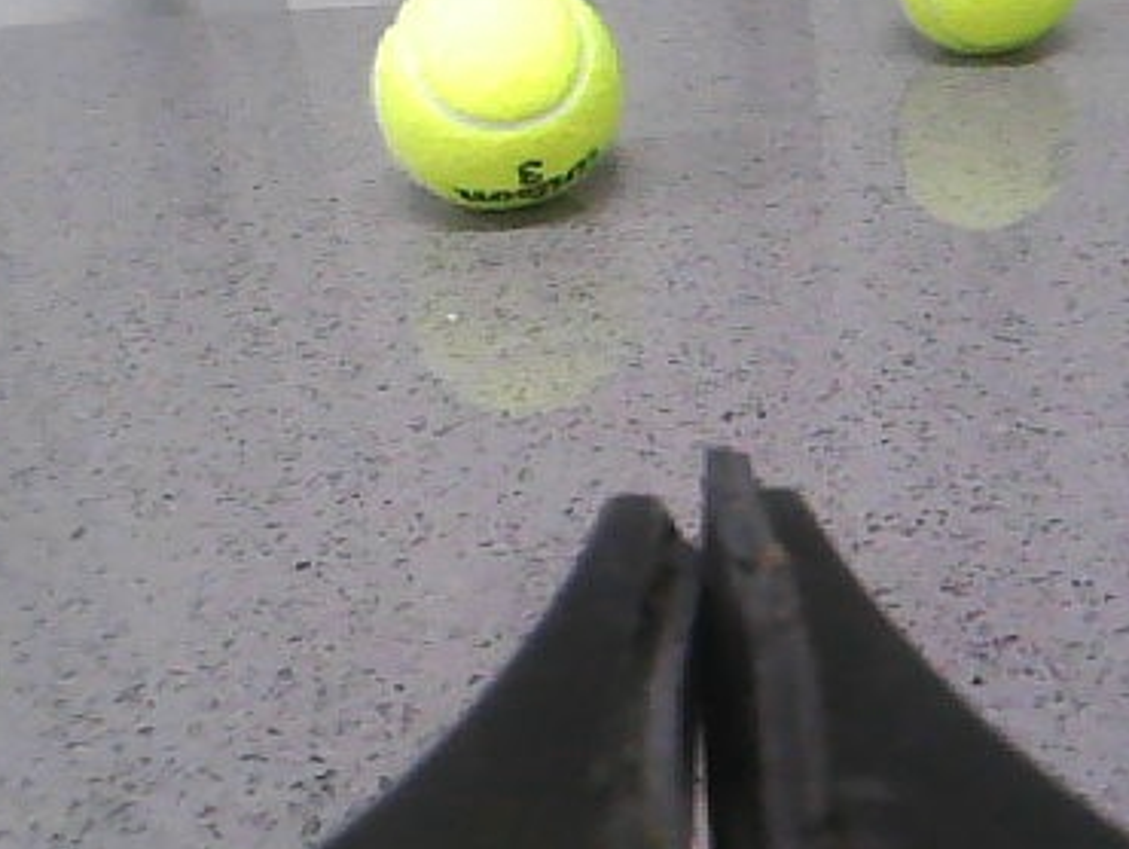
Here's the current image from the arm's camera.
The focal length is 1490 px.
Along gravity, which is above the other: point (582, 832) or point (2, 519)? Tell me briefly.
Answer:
Point (582, 832) is higher.
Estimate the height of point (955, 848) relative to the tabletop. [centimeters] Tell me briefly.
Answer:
Its height is 10.9cm.
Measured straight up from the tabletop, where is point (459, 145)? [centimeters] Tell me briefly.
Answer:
Its height is 2.9cm.
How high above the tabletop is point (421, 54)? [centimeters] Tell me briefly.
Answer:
Its height is 5.2cm.
